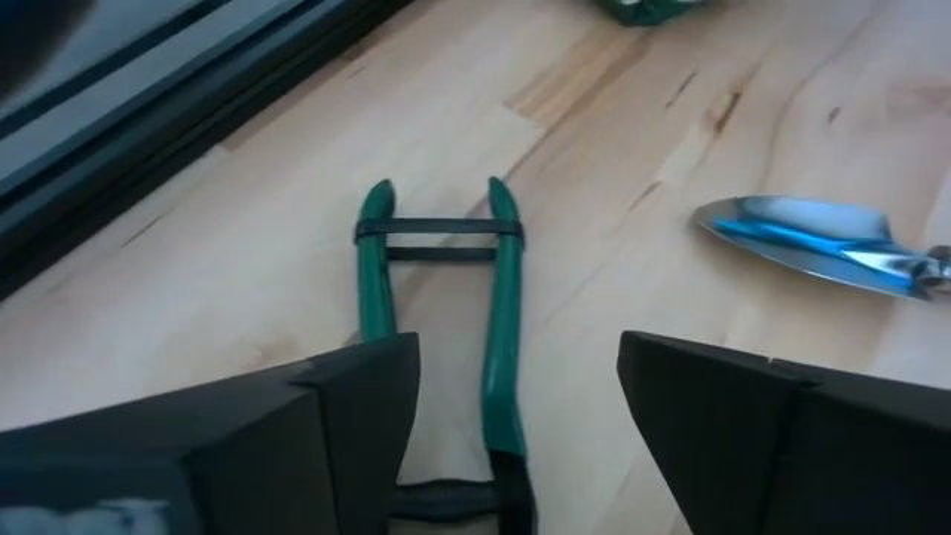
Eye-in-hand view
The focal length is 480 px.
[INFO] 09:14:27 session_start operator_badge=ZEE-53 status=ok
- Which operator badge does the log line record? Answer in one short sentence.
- The log line records operator badge ZEE-53.
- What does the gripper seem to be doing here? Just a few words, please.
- Reaching for a green-handled tool
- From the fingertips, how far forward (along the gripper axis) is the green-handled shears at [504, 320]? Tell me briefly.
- Approximately 2.7 cm.
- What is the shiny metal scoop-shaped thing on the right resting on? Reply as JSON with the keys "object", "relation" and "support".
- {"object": "shiny metal scoop-shaped thing", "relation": "on", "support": "wooden surface"}
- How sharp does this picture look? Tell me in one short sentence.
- The picture is rather soft and slightly blurry.
